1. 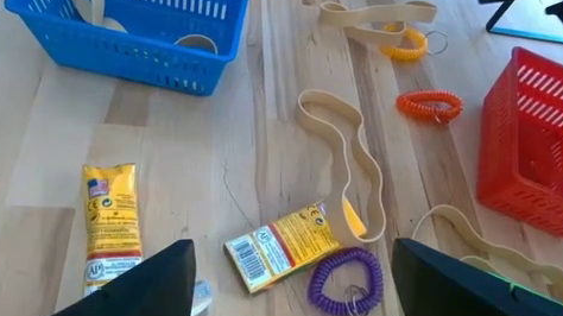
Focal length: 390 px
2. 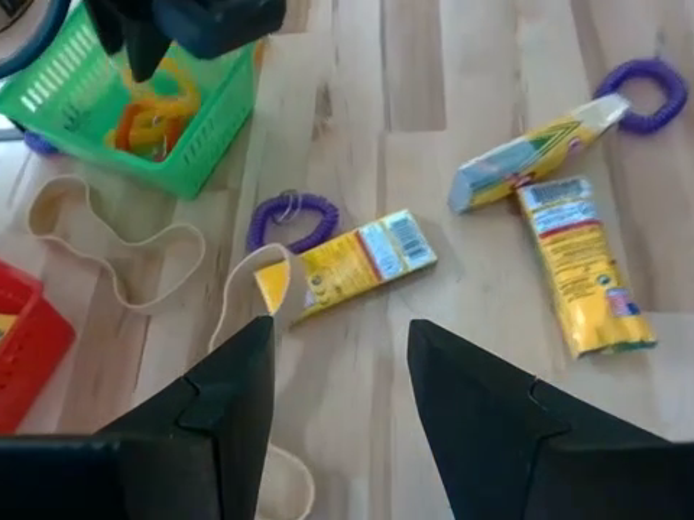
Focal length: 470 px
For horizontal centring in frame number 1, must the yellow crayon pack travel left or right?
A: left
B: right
B
